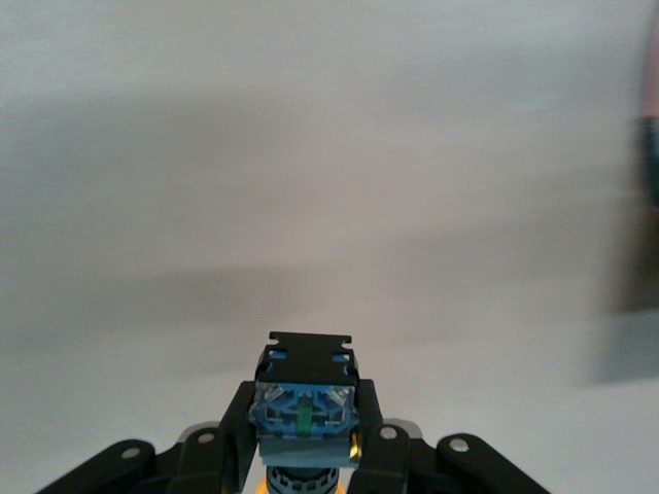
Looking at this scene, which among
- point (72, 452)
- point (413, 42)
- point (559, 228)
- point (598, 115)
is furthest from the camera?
point (72, 452)

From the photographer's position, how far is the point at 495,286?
0.893 feet

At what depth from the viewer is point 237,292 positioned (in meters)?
0.26

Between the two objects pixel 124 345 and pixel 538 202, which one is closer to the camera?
pixel 538 202

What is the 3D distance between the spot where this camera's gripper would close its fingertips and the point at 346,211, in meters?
0.12

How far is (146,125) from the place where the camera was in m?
0.21

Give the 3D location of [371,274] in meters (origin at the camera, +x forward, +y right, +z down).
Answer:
(0.260, 0.025, 0.015)

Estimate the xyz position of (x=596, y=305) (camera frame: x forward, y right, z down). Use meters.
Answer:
(0.287, 0.191, 0.039)

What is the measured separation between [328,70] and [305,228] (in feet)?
0.29

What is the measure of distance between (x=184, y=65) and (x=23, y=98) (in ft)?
0.27

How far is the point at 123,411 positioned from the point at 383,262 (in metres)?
0.22

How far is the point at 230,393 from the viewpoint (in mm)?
294

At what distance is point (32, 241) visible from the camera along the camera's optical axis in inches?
9.09

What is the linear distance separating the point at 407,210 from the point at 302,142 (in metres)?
0.07

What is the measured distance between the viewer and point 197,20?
18.9 cm

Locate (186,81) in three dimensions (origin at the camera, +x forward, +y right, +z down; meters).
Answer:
(0.201, -0.074, -0.086)

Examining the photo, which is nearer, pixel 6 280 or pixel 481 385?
pixel 6 280

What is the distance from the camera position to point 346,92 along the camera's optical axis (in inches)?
8.24

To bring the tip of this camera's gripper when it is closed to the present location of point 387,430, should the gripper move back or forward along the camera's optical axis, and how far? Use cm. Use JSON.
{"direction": "back", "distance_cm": 4.7}

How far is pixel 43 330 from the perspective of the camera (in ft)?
0.85

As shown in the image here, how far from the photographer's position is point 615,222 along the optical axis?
0.26 m

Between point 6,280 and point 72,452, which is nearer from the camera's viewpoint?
point 6,280

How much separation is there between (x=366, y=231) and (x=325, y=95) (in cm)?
8.2

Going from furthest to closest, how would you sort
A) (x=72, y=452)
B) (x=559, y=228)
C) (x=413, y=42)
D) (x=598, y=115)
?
(x=72, y=452) → (x=559, y=228) → (x=598, y=115) → (x=413, y=42)

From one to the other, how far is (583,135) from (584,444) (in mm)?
284

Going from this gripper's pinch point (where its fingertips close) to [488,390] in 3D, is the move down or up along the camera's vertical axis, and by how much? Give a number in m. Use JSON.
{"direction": "down", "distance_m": 0.048}

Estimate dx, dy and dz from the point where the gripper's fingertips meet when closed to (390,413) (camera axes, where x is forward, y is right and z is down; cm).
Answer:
(15.4, 5.7, 6.7)
